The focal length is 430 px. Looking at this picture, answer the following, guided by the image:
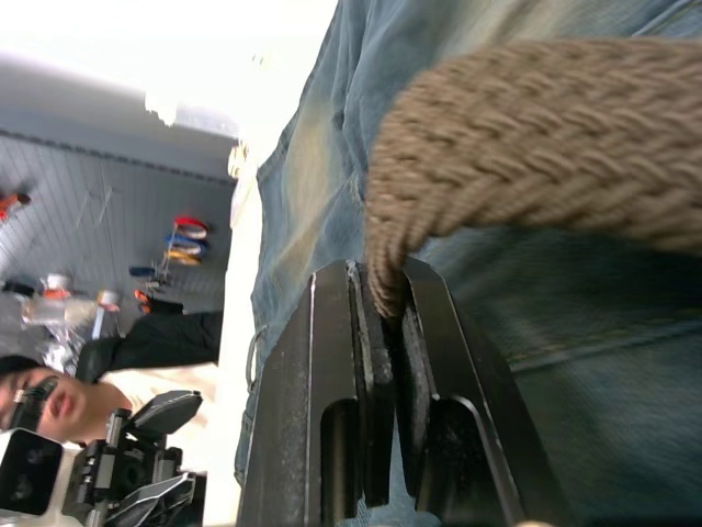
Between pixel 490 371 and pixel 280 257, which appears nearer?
pixel 490 371

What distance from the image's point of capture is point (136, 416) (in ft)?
0.923

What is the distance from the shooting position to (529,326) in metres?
0.105

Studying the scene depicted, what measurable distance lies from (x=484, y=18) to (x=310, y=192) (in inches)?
8.81

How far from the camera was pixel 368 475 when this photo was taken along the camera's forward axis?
0.065 meters

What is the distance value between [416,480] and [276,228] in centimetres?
40.2

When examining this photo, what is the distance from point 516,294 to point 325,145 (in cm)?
24.8

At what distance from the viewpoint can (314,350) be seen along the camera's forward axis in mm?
63

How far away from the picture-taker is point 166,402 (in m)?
0.256

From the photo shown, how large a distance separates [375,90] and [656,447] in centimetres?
18.3

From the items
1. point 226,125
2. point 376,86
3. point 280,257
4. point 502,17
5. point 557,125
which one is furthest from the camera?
point 226,125

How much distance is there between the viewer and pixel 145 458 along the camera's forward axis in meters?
0.277

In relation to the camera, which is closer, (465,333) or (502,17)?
(465,333)

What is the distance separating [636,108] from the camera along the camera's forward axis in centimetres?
5.7

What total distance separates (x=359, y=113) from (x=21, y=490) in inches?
10.86

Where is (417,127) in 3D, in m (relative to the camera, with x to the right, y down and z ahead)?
(0.010, -0.021, 0.067)

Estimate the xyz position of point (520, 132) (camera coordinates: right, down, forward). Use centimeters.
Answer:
(2.4, -1.8, 6.0)

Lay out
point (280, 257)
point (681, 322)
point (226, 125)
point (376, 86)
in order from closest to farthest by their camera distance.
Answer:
1. point (681, 322)
2. point (376, 86)
3. point (280, 257)
4. point (226, 125)

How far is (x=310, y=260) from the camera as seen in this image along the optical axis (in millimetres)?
311

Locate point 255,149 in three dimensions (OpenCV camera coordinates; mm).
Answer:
(-165, -187, 718)

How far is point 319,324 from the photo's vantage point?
67 mm

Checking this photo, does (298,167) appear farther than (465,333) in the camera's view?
Yes

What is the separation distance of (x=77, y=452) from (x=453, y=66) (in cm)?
31.5
